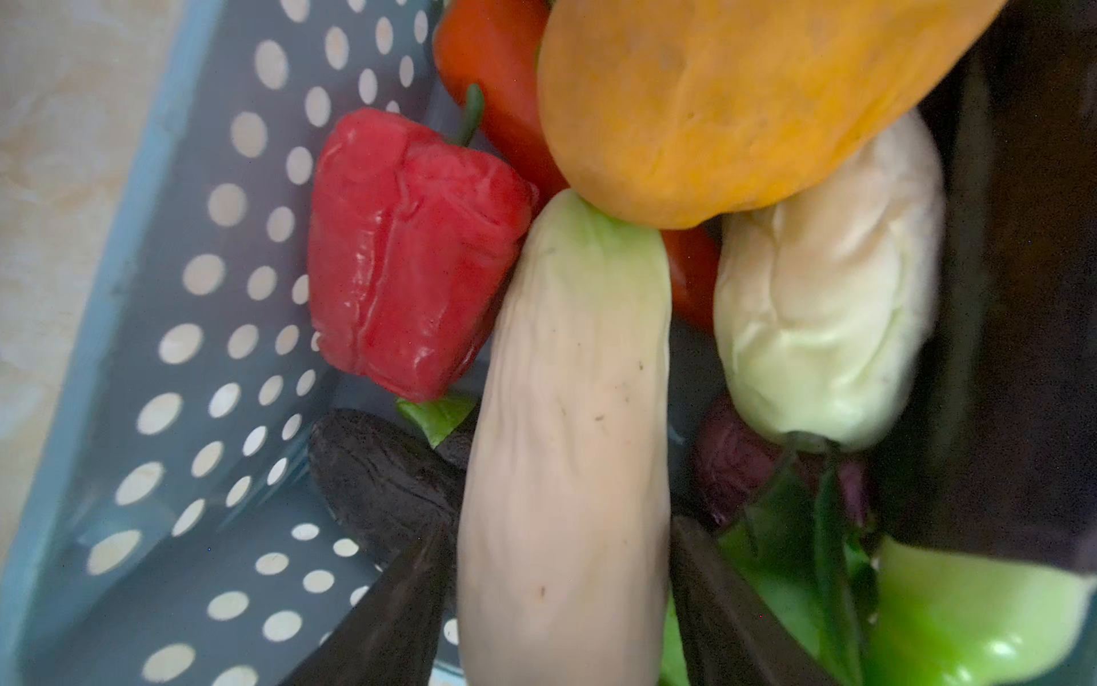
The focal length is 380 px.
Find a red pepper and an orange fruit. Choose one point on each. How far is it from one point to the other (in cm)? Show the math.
Red pepper: pixel (409, 255), depth ≈ 9.3 cm
Orange fruit: pixel (741, 100), depth ≈ 6.4 cm
Gap across the image ≈ 6.9 cm
Depth gap = 9.3 - 6.4 = 2.9 cm
Distance = √(gap across the image² + depth gap²) = √(6.9² + 2.9²) = 7.5 cm
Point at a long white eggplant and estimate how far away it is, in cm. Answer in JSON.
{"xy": [570, 416], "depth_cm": 8.0}
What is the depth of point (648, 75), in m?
0.07
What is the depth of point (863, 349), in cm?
8.5
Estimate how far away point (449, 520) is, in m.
0.12
